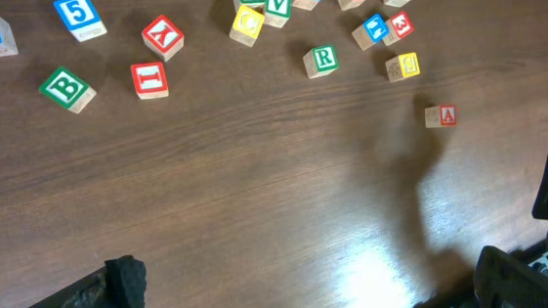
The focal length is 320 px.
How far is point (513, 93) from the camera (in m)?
0.55
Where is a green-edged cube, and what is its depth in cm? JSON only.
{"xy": [63, 87], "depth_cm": 29.7}
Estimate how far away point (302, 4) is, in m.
0.40
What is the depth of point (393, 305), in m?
0.46
